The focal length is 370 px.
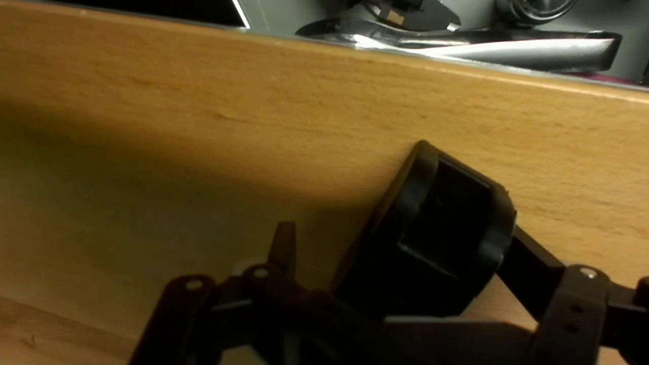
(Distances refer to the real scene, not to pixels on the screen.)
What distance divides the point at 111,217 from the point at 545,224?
241 mm

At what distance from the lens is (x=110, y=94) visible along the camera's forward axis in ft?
0.66

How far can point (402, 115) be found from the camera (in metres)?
0.17

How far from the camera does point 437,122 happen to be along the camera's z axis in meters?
0.17

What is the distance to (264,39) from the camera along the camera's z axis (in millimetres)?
172

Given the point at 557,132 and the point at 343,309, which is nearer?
the point at 343,309

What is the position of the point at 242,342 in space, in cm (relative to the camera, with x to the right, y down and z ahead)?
(-2.6, 4.9, 11.5)

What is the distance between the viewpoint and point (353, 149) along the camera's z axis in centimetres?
17.9

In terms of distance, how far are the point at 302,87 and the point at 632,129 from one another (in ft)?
0.45

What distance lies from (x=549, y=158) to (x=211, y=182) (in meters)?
0.17

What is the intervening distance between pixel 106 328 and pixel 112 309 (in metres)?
0.02

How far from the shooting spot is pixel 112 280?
0.817ft

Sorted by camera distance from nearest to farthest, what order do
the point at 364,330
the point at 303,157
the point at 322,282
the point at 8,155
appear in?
the point at 364,330
the point at 303,157
the point at 322,282
the point at 8,155

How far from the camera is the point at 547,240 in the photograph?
0.17 meters

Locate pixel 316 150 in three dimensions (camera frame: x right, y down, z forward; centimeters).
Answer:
(-0.5, -1.7, 18.4)

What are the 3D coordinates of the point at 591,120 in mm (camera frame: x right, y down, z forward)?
(108, -26, 151)

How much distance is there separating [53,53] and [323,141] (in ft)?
0.51

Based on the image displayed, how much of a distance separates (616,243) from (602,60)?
5.88 inches

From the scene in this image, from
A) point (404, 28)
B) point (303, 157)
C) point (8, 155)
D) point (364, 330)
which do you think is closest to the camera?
point (364, 330)

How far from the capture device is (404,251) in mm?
141

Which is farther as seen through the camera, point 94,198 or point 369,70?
point 94,198

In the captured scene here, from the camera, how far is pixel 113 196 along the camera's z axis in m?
0.23

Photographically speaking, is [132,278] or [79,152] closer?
[79,152]
